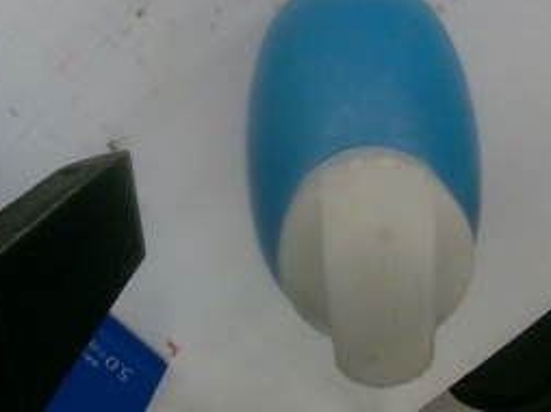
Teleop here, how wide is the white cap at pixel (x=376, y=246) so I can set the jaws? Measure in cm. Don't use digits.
Three centimetres.

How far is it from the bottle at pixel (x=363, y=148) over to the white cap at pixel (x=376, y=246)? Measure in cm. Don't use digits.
Two centimetres.

